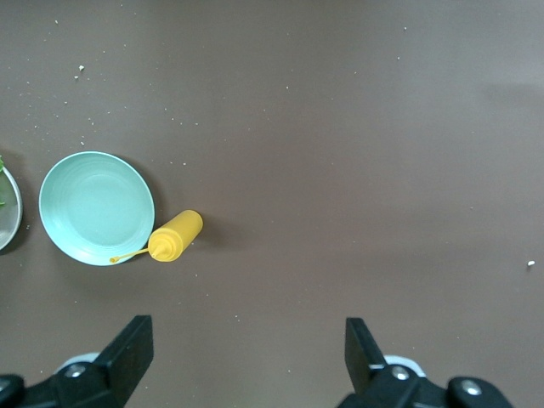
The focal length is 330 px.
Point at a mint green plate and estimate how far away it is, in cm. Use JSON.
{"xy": [97, 208], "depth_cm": 57.8}
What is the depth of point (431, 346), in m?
0.621
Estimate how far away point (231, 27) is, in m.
0.526
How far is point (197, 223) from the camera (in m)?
0.548
